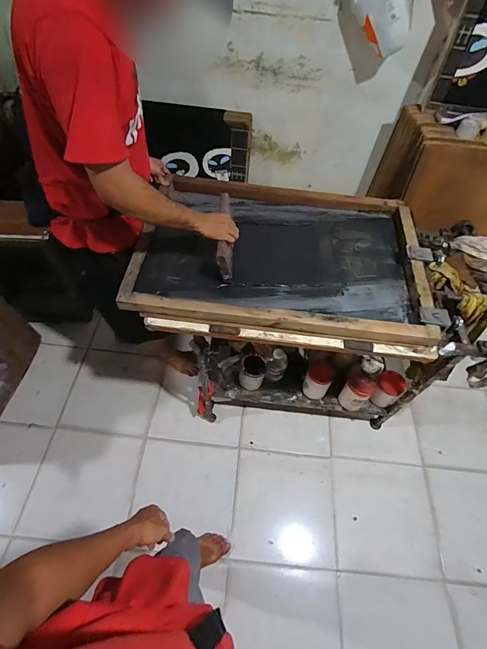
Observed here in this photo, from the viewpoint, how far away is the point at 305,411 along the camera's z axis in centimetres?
143.5

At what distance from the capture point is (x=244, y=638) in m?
1.126

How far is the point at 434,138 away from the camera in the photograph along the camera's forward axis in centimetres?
151.6

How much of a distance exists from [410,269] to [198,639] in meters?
1.011

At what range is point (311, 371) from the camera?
1.456 metres

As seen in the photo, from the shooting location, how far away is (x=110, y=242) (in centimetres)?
100.2

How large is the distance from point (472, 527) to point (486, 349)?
86.3 centimetres

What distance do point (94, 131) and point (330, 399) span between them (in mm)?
1235

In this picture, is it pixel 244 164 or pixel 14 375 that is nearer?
pixel 14 375

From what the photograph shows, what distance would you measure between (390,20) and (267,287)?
1.417 m

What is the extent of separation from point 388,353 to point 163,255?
69.6 centimetres

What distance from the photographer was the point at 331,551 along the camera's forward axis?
1282 mm

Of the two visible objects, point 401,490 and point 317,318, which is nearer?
point 317,318

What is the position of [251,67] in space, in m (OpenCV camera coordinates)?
(0.045, -1.377, 1.808)

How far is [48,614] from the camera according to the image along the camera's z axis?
368 mm

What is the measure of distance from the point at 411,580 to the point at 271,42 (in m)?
2.474

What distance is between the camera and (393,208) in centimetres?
119.6

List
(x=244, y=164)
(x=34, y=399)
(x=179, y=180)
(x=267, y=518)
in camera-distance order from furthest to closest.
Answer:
(x=244, y=164) → (x=34, y=399) → (x=267, y=518) → (x=179, y=180)

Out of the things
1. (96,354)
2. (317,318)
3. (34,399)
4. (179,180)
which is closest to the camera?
(317,318)

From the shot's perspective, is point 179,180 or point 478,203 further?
point 478,203

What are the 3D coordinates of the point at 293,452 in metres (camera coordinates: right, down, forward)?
(0.218, 0.559, 1.476)

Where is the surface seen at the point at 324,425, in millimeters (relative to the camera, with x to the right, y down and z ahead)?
(370, 463, 1546)

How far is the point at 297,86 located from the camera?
187.3 centimetres
